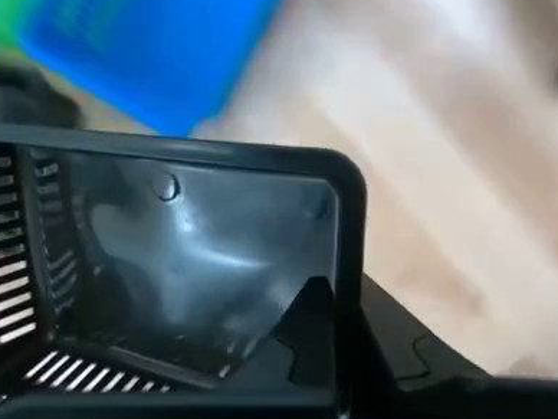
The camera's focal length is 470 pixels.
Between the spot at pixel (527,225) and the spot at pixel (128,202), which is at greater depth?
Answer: The spot at pixel (527,225)
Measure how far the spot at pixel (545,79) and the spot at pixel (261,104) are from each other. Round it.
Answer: 17 cm
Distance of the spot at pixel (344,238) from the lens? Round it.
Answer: 8 cm
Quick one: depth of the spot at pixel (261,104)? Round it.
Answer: 30 cm
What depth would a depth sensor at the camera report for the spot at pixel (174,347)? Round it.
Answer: 17 cm
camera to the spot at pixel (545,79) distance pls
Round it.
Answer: 26 cm
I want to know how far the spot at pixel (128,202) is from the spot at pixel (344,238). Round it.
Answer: 10 cm
